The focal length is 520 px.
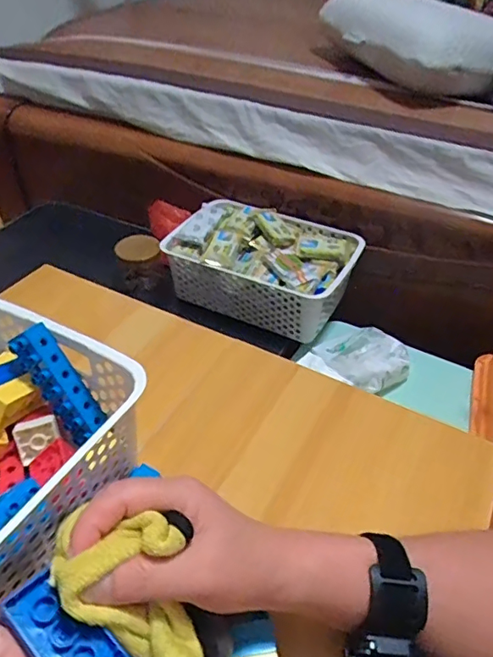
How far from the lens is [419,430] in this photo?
1.741 feet

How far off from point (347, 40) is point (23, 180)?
814 mm

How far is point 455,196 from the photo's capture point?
2.860 ft

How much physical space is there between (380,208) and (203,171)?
14.40 inches

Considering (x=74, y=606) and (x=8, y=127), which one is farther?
(x=8, y=127)

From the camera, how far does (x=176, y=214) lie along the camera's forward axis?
1052mm

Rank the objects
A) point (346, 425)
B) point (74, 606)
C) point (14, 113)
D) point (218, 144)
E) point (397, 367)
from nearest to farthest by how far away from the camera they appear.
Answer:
point (74, 606) < point (346, 425) < point (397, 367) < point (218, 144) < point (14, 113)

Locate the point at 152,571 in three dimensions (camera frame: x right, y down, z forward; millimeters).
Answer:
(-49, 126, 268)

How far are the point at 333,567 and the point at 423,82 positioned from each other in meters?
0.904

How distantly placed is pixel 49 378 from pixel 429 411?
65.3 centimetres

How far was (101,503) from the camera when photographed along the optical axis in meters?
0.276

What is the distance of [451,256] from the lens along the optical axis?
894 millimetres

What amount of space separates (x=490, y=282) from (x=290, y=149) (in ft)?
1.395

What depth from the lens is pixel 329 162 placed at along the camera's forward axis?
93.1 cm

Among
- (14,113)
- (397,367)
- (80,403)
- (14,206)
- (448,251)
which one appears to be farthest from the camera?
(14,206)

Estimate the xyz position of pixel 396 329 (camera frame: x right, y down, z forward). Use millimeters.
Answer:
(314, 3, 1080)

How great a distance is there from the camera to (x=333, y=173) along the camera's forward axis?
93.8 centimetres

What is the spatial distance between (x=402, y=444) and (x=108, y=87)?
920 mm

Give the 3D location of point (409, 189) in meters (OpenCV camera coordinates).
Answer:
(0.284, -0.242, 0.896)

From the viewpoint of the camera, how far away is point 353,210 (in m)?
0.932

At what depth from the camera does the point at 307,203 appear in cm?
96.4

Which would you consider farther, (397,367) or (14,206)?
(14,206)

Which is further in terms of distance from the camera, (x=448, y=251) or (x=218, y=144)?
(x=218, y=144)
